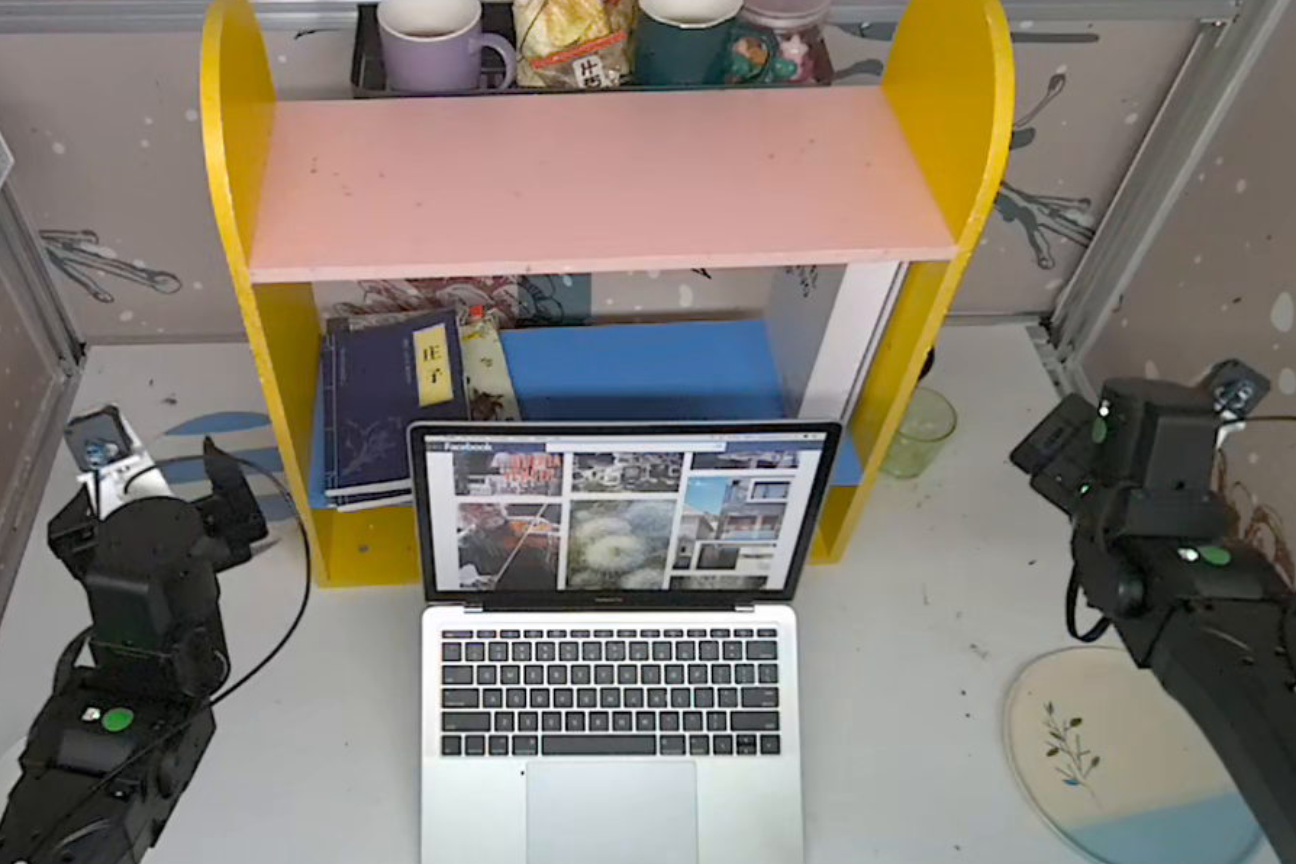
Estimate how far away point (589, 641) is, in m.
0.85
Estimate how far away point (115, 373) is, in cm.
122.3
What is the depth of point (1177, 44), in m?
1.01
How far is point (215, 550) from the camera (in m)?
0.71
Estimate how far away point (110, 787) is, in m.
0.53
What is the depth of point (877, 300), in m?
0.84
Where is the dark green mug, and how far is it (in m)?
(689, 7), 0.863 m
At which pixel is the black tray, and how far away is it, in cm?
(367, 60), 86.9 cm
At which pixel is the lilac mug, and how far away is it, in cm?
(432, 39), 82.4 cm
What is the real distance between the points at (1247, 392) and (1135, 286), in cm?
56.5
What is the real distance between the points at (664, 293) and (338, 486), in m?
0.53
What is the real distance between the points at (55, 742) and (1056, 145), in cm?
108.3
